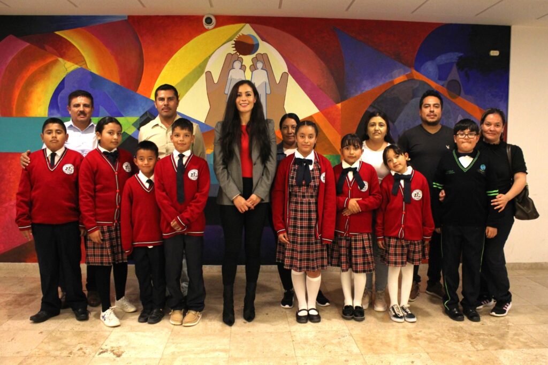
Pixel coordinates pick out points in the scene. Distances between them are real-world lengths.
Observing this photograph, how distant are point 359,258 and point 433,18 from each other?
2563 millimetres

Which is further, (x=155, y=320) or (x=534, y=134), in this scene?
(x=534, y=134)

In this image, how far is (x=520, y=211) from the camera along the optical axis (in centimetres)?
296

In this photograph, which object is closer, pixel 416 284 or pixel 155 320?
pixel 155 320

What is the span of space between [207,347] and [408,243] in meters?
1.56

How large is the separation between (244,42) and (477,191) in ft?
8.21

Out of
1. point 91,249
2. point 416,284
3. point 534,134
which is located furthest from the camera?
point 534,134

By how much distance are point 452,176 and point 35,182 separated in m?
2.98

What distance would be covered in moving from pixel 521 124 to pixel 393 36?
5.31 ft

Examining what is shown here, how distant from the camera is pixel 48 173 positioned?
9.21ft

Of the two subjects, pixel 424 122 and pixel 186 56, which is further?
pixel 186 56

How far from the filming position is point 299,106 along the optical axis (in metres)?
4.01

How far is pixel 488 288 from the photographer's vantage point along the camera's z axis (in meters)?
3.12

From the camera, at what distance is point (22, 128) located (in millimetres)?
3965

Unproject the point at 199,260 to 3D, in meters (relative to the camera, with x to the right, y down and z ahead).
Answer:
(-0.53, 0.56, 2.88)

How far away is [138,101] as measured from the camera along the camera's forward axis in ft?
13.0

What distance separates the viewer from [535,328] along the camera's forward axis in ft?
9.23

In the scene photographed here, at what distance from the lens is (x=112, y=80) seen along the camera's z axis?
12.9 feet

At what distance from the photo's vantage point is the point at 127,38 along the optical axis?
3.90 m

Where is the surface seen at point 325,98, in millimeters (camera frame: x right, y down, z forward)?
(512, -839, 4016)

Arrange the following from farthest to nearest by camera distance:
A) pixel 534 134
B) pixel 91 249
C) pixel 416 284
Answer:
pixel 534 134 > pixel 416 284 > pixel 91 249

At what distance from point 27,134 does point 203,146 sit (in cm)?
198

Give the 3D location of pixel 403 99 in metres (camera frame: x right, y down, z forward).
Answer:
(1.31, -0.84, 4.07)
